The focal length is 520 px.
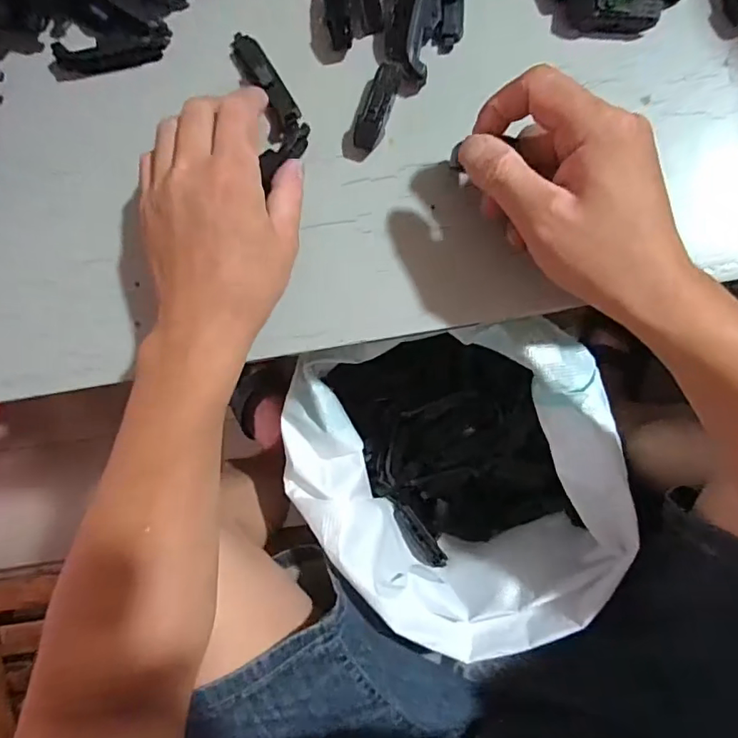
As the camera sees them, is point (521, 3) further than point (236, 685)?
No

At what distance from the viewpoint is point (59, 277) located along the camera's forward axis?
0.378m

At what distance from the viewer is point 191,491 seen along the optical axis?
0.299 meters

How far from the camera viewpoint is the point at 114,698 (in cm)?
28.0

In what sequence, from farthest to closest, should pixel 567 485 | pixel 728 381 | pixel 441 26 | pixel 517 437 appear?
pixel 517 437
pixel 567 485
pixel 441 26
pixel 728 381

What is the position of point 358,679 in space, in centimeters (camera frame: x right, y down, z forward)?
(-0.8, 25.3, 42.0)

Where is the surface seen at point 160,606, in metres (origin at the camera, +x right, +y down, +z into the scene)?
(-0.117, 0.134, 0.291)

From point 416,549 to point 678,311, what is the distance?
352 millimetres

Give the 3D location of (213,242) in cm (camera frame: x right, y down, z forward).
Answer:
(-8.1, -6.5, 26.6)

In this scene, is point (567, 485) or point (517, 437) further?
point (517, 437)

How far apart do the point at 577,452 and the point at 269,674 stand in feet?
0.960

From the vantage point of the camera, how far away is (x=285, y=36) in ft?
1.123

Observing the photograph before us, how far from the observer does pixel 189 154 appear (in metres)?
0.274

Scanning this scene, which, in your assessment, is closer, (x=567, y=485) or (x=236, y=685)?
(x=236, y=685)

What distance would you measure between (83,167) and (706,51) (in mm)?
413

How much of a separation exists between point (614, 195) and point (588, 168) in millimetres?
18

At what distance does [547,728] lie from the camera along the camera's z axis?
42.6cm

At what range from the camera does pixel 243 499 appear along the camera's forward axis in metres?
0.515

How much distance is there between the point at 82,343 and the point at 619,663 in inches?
18.67

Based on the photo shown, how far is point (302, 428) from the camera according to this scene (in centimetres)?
44.8

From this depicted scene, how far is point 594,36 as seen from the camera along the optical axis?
0.316m

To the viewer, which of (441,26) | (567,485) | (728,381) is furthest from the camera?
(567,485)

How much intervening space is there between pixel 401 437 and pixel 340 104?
0.297 meters
